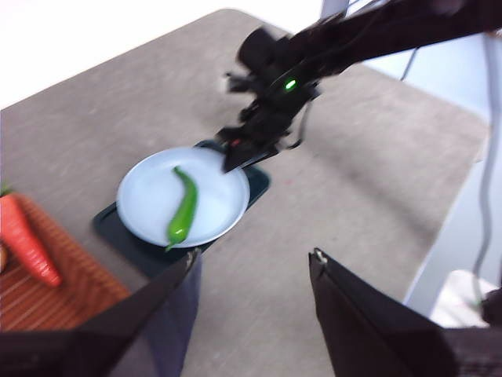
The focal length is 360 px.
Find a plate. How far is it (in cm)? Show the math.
Location: (150, 192)
Endpoints: (117, 197), (249, 197)
Size in the image = 249 - 117 = 132 px
Real size ≈ 20.9 cm
Distance from the camera = focal length · real size / size in the image = 360 · 20.9 / 132 = 57.0 cm
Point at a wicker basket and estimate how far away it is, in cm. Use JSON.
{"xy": [32, 305], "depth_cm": 45.3}
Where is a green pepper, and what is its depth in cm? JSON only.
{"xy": [180, 225], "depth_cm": 52.8}
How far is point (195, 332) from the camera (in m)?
0.460
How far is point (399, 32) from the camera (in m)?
0.367
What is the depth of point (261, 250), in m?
0.544
